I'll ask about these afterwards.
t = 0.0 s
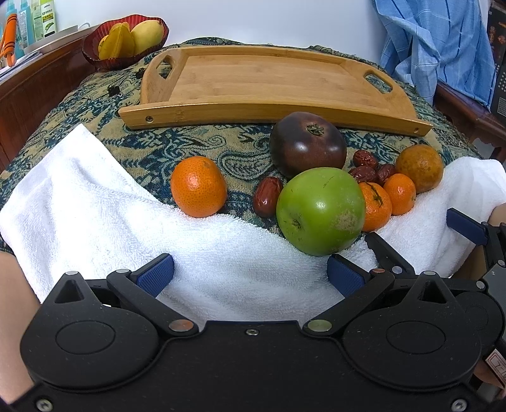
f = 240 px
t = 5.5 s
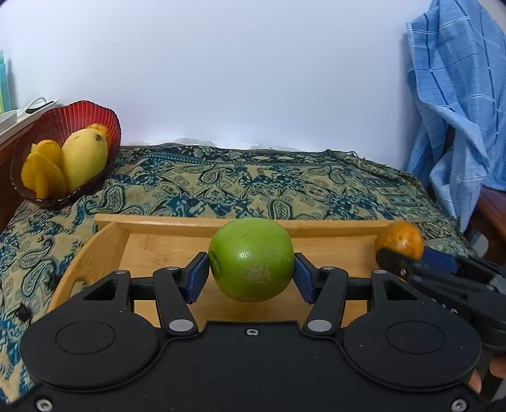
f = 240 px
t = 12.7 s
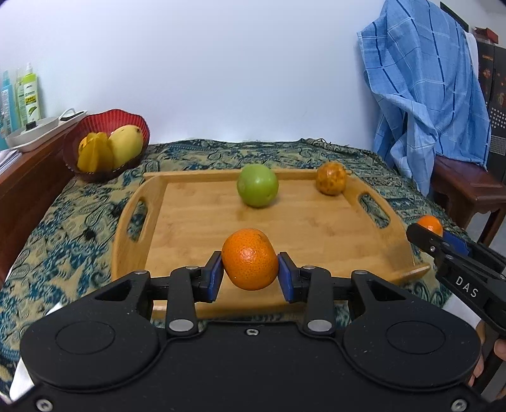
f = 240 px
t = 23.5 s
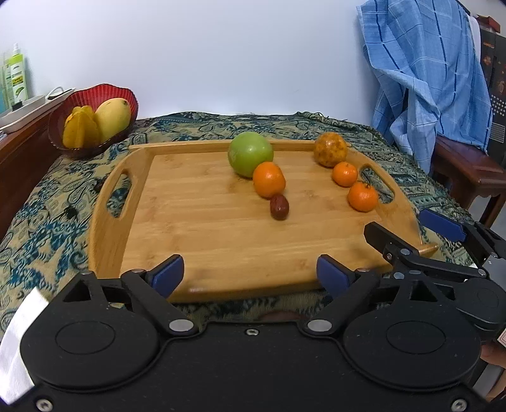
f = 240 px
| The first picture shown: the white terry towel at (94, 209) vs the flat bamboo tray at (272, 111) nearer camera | white terry towel |
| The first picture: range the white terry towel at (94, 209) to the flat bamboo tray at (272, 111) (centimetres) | 18.3 |
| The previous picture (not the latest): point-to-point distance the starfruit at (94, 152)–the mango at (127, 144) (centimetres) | 7.2 |
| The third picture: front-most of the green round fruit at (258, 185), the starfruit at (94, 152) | green round fruit |
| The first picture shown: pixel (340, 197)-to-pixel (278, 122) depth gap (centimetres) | 5.5 |
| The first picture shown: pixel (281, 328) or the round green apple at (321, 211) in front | pixel (281, 328) |
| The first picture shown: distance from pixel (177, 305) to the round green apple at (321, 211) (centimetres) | 10.1 |
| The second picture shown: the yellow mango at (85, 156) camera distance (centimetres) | 26.6 |
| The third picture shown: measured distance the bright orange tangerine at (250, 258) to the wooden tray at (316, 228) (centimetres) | 20.6 |
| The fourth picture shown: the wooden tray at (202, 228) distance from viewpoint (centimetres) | 24.3 |
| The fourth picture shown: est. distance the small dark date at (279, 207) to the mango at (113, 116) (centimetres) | 36.4 |
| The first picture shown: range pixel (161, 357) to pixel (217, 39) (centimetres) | 68.2 |
